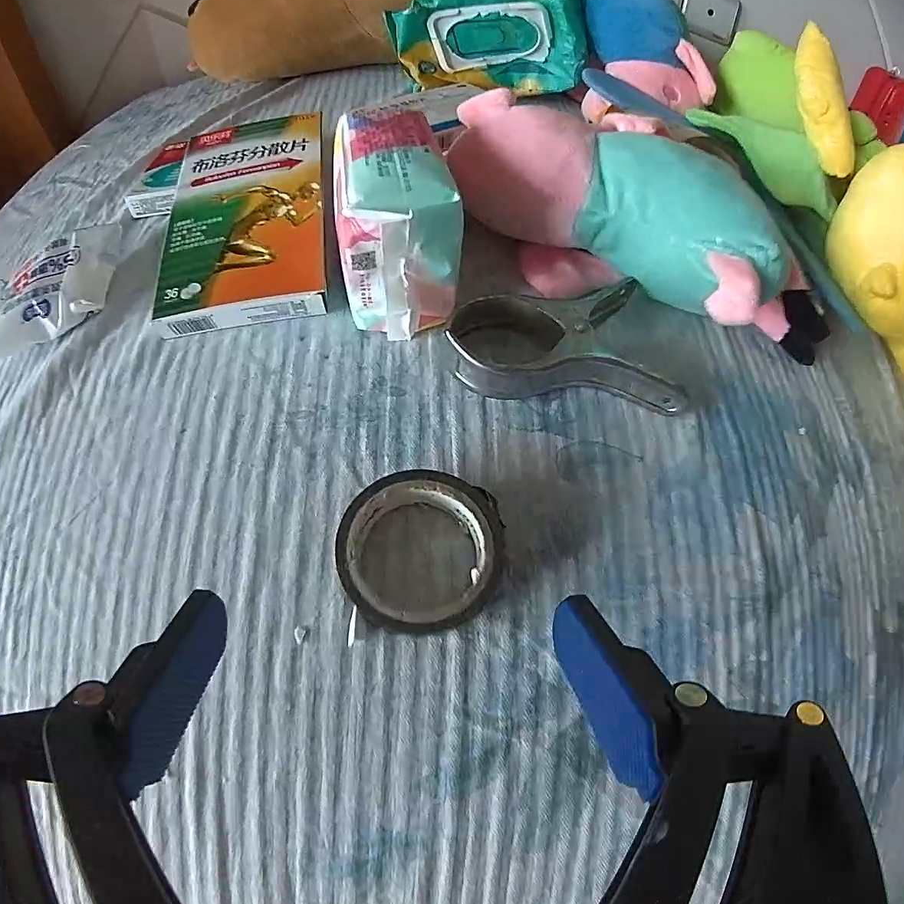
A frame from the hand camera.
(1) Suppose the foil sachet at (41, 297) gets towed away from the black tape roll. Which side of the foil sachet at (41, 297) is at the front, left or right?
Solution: left
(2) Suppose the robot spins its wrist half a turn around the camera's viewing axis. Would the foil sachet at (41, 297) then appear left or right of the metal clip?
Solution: right
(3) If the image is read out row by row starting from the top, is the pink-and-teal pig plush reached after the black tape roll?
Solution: no
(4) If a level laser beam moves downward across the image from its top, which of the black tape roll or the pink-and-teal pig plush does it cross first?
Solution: the pink-and-teal pig plush
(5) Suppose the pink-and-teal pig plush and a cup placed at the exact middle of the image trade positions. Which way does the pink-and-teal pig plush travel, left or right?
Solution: left
